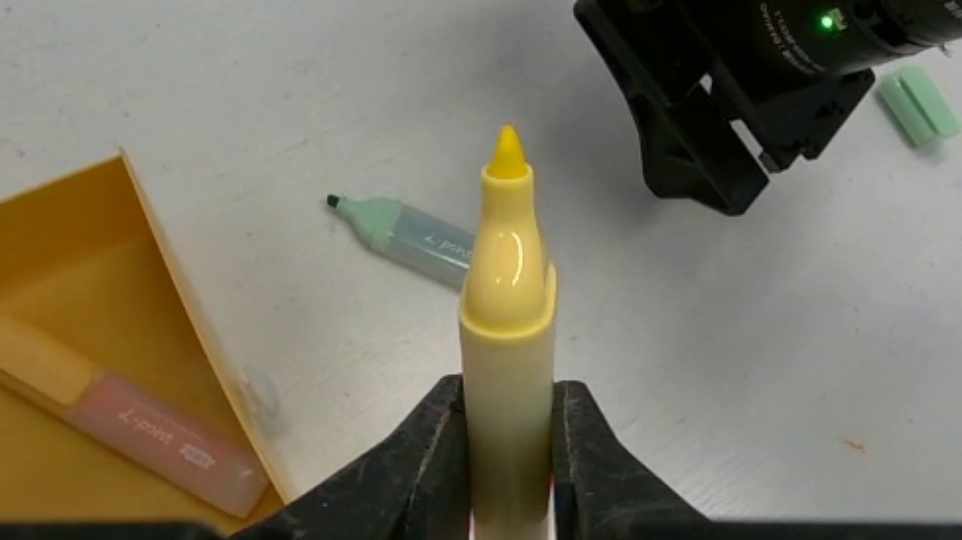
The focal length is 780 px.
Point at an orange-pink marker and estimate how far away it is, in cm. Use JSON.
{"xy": [115, 414], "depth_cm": 28.0}
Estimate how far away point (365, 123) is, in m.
0.35
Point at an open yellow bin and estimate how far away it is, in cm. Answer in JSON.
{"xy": [6, 294], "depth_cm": 29.2}
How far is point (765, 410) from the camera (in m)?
0.35
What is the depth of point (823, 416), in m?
0.36
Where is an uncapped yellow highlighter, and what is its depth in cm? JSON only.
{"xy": [509, 274], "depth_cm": 10.6}
